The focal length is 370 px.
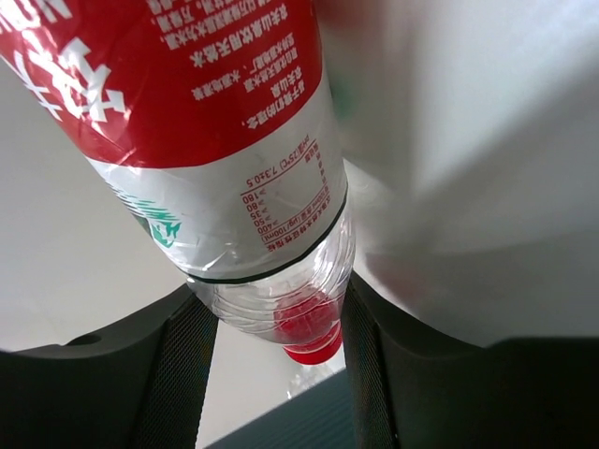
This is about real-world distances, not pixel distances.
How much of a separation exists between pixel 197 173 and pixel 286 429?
0.23 meters

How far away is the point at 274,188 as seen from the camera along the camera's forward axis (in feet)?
0.26

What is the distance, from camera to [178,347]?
9.8 centimetres

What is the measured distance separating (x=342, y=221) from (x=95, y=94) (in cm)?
6.5

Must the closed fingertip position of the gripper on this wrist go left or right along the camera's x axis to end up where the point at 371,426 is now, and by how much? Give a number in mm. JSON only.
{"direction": "right", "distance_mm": 25}

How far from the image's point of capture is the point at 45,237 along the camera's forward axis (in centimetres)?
37.8

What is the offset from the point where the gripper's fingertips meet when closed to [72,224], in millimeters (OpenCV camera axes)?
(-235, -23, 236)

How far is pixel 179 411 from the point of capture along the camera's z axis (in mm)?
98

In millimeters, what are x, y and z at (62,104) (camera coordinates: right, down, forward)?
(-41, -22, 63)

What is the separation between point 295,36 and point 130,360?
6.9 cm

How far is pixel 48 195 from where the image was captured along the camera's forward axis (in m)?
0.32

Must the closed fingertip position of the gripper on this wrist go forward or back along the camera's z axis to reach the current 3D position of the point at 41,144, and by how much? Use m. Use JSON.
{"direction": "forward", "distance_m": 0.118}

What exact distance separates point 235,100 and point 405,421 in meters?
0.07

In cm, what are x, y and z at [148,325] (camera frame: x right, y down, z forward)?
(-3.6, 2.3, 8.7)

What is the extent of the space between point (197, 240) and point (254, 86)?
39 millimetres

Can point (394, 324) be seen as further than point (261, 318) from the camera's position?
No

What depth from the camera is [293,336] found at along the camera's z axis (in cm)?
12.4

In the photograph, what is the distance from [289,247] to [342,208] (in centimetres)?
1.9

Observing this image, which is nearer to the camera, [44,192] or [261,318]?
[261,318]

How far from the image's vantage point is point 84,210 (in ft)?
1.24

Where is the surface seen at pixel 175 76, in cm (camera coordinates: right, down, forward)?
(-2.1, -2.5, 6.0)

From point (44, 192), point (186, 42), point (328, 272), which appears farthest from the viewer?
point (44, 192)

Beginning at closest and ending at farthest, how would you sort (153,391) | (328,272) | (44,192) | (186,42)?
(186,42)
(153,391)
(328,272)
(44,192)

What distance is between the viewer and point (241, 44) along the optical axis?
0.200 feet

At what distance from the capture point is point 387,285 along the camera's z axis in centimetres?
14.7

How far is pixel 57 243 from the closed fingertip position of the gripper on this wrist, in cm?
36.2
